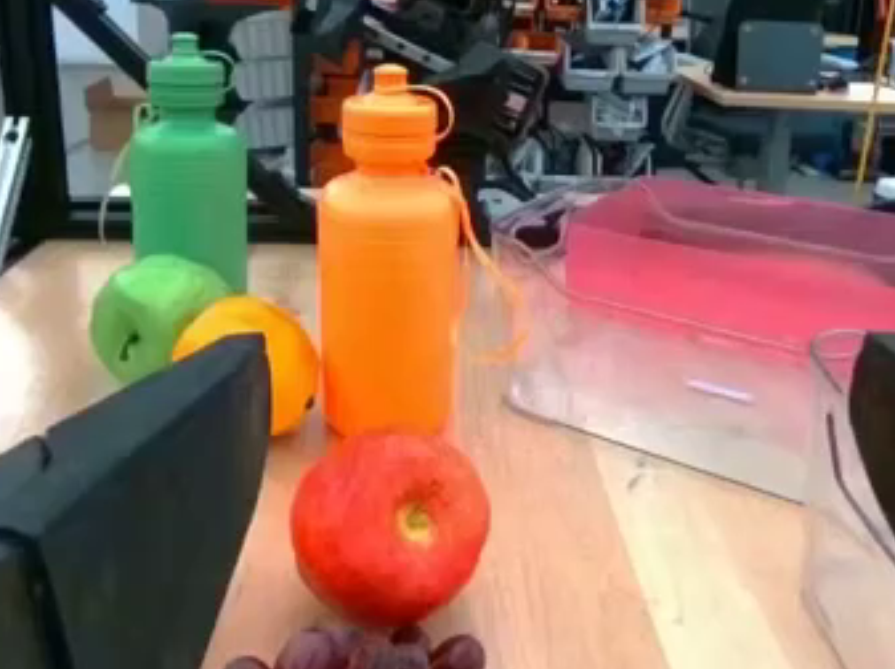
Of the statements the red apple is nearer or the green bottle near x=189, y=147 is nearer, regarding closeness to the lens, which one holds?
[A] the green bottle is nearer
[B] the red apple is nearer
B
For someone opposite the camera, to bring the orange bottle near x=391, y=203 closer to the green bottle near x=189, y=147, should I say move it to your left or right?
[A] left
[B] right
B
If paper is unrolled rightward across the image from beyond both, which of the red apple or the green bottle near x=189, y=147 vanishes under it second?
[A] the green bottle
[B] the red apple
B
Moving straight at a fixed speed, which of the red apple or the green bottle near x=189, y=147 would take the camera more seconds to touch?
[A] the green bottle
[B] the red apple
A
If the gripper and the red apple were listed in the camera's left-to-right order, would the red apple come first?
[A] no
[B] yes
B
